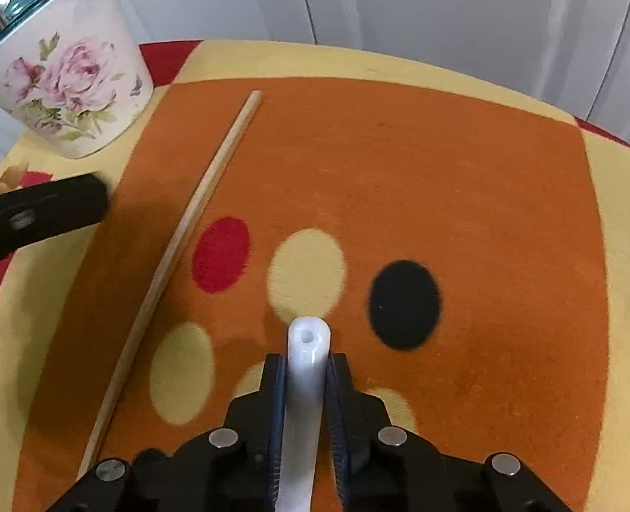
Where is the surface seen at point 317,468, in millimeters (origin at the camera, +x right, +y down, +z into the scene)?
(2, 74, 112)

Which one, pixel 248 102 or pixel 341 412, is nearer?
pixel 341 412

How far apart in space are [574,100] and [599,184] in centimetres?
41.0

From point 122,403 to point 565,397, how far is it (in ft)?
0.589

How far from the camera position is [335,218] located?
15.5 centimetres

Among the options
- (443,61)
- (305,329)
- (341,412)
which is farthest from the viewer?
(443,61)

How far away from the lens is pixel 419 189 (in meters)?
0.154

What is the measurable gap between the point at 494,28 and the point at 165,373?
1.720 ft

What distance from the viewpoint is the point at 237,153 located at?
0.602 ft

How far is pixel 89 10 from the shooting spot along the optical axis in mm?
144

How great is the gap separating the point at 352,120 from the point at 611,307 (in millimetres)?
151

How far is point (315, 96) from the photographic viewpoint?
193 millimetres

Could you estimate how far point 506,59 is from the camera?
41.3 cm

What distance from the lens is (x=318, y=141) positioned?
17.7 centimetres

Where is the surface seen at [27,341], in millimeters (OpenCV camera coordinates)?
(-163, 47, 158)

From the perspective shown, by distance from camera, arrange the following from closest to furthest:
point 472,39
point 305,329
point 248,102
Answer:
point 305,329 < point 248,102 < point 472,39

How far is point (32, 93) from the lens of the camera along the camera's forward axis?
0.152 m

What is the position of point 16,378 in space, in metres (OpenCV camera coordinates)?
(-0.169, 0.067, 0.149)

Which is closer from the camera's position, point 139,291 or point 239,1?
point 139,291

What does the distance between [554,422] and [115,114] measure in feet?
0.941

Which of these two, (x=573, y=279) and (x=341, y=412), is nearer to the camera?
(x=341, y=412)

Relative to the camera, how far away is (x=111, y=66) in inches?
7.14

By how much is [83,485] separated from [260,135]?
174 mm
